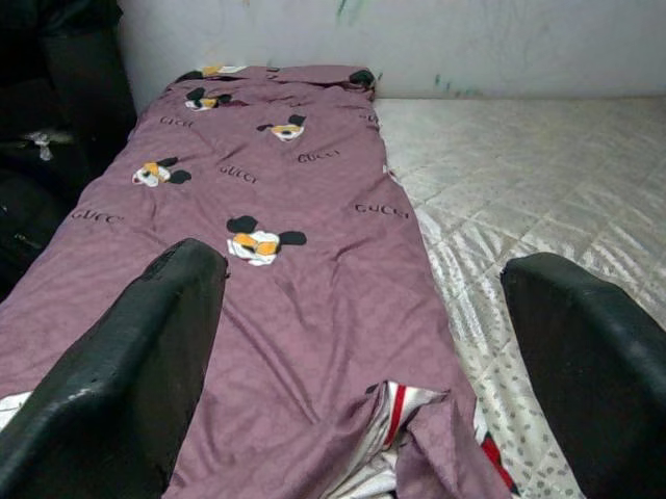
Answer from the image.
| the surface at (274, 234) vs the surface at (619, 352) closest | the surface at (619, 352) |
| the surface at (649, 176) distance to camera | 94.3 cm |
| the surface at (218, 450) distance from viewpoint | 41.0 cm |
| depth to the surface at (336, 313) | 55.8 cm |
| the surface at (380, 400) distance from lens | 36.5 cm |
